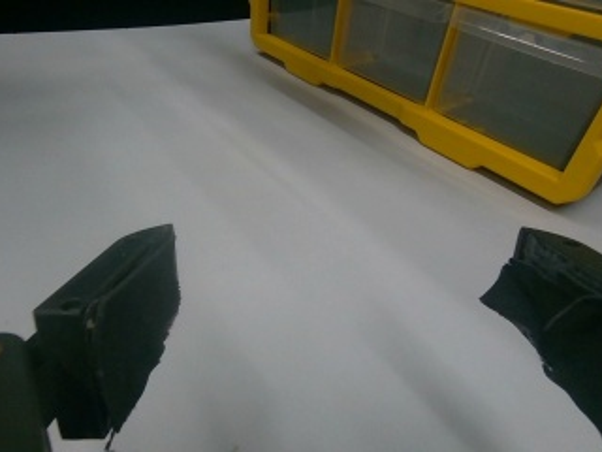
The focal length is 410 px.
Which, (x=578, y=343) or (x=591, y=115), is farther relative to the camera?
(x=591, y=115)

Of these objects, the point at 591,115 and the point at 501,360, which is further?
the point at 591,115

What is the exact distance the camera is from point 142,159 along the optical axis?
11.47 inches

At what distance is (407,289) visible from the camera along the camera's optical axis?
0.216 m

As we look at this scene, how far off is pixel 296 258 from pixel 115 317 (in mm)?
160

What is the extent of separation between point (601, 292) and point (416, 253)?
0.177 m

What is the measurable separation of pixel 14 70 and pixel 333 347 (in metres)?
0.413

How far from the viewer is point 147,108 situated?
1.164 feet

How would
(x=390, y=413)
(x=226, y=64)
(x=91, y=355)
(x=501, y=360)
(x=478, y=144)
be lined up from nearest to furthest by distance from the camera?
(x=91, y=355) → (x=390, y=413) → (x=501, y=360) → (x=478, y=144) → (x=226, y=64)

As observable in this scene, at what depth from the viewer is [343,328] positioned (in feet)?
0.630

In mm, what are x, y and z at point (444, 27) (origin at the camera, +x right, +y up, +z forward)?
(109, 151, 309)

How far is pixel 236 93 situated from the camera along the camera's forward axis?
1.311ft

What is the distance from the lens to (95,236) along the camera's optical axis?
0.740ft

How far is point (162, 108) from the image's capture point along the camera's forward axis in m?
0.357

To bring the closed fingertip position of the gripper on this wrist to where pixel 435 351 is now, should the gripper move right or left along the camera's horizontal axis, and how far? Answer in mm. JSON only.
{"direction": "right", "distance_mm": 53}

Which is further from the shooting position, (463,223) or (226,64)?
(226,64)

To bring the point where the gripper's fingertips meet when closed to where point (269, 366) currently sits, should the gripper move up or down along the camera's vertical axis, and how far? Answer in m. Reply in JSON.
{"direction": "down", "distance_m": 0.053}

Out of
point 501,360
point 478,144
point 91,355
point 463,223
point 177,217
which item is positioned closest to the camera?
point 91,355

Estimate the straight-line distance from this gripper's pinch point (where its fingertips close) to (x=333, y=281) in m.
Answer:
0.106

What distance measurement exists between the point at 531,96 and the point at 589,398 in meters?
0.265

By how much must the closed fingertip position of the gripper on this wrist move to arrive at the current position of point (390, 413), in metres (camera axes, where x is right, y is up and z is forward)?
(0.027, -0.068, 0.050)

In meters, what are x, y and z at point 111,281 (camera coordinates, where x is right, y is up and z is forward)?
(-0.033, -0.010, 0.071)

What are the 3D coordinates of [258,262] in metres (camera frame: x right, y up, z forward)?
(-0.023, -0.020, 0.222)

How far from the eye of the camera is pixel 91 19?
0.537 m

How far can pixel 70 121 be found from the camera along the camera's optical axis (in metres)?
0.324

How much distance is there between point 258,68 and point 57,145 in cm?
24.0

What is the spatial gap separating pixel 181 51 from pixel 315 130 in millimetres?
235
